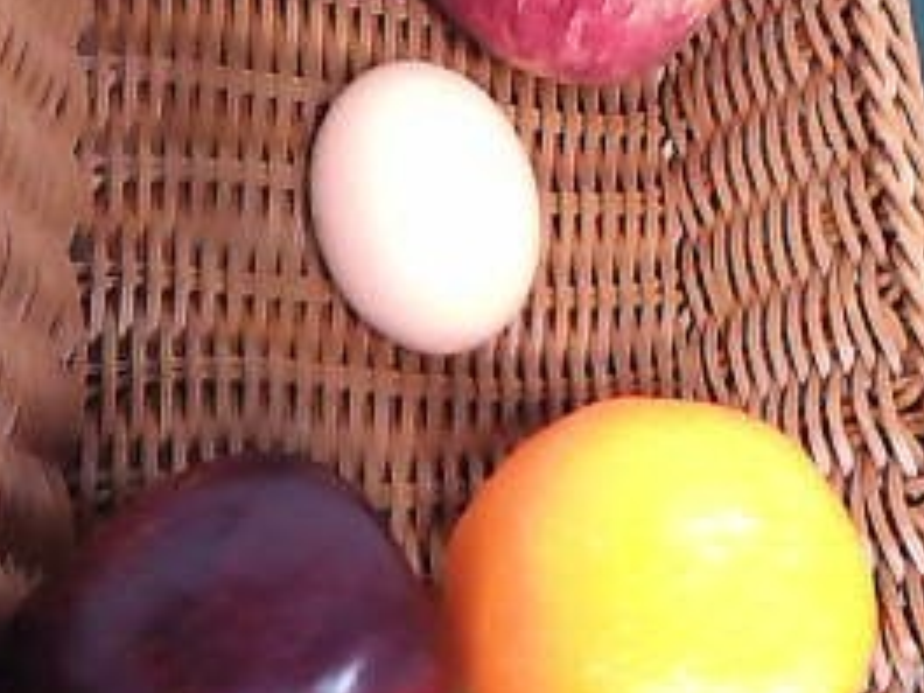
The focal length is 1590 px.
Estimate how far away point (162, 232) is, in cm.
31.5
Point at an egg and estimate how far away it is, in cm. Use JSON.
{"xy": [421, 180], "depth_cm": 29.7}
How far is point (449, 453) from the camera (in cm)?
32.4
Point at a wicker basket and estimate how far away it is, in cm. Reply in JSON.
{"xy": [96, 306], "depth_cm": 30.5}
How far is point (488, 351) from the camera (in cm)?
33.6
